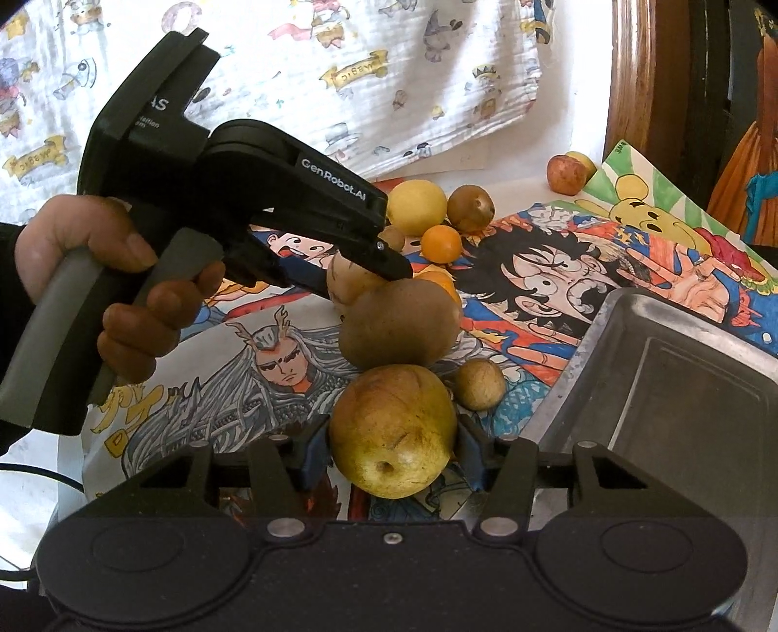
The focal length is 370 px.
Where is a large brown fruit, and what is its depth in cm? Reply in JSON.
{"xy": [400, 324], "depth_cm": 17.6}
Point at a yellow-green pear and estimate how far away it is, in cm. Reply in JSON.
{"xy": [394, 430], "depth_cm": 11.2}
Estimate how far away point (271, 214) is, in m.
0.153
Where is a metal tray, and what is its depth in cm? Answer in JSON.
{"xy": [671, 389], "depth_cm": 18.3}
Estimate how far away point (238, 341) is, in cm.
22.7
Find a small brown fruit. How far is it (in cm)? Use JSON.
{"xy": [479, 384], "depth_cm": 17.5}
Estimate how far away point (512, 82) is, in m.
0.370
